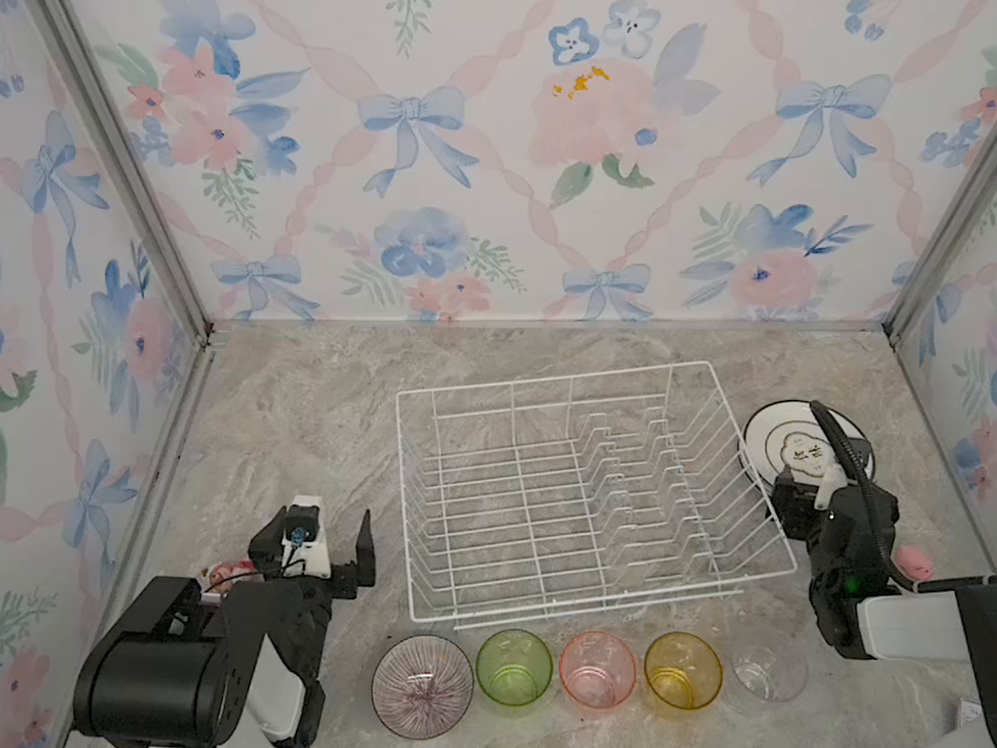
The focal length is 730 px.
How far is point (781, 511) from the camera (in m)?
0.875
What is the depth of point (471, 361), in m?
1.182
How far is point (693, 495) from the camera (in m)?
1.003
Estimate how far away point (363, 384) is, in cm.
115.5
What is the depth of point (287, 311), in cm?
124.6
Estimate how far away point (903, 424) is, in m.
1.108
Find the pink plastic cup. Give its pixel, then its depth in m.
(598, 670), 0.863 m
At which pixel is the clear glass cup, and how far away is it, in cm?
(762, 673), 86.6 cm
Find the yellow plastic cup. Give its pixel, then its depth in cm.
(683, 671), 85.8 cm
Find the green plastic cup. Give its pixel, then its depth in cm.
(515, 666), 86.3 cm
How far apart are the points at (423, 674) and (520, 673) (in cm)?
11.4
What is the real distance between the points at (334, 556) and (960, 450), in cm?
94.4
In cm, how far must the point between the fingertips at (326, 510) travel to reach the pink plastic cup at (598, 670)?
37.7
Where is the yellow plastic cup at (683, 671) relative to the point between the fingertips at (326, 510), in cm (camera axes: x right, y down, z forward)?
42.7, 18.4, -3.0
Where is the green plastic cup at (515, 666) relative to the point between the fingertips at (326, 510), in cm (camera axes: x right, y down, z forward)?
22.9, 18.0, -2.5
